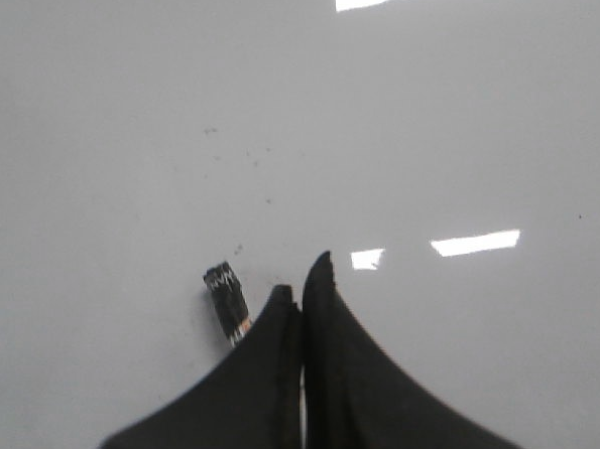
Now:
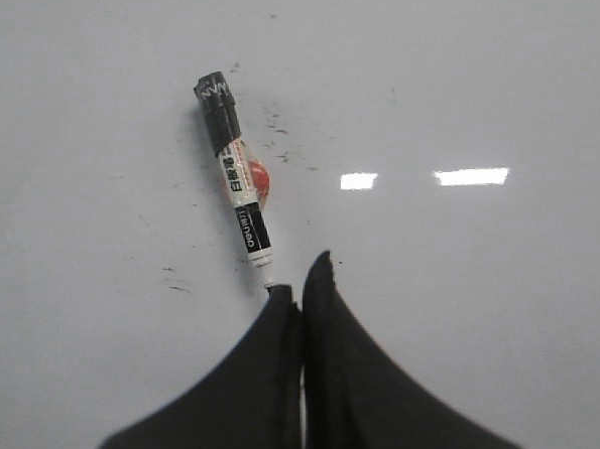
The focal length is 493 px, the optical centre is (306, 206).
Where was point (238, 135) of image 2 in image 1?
[246, 315]
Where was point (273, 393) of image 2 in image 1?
on the gripper
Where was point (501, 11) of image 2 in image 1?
[470, 173]
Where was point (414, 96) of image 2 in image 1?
[404, 257]
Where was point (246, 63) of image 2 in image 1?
[248, 244]
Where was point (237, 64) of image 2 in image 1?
[240, 246]
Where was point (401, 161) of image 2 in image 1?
[400, 320]
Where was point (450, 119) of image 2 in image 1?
[439, 276]
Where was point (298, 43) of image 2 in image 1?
[293, 221]
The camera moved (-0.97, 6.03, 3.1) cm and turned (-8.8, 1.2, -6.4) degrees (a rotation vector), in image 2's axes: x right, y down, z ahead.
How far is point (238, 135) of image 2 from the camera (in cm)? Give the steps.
In image 1: (246, 315)
Lens distortion: small
Without the rotation = (246, 315) rotated by (8.8, -1.2, 6.4) degrees = (229, 230)
Disparity in y = 230 - 135 = 95 px
Pixels from centre = 230 - 206 = 24 px
Depth = (focal length * move down - pixels from centre * move ahead) / disparity = (493 * 6.03 - 24 * 3.1) / 95 = (2972.79 - 74.4) / 95 = 2898.39 / 95 = 30.5 cm
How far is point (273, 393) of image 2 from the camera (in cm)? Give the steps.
In image 1: it moves with the camera, so can't triangulate
Estimated depth: about 7.2 cm
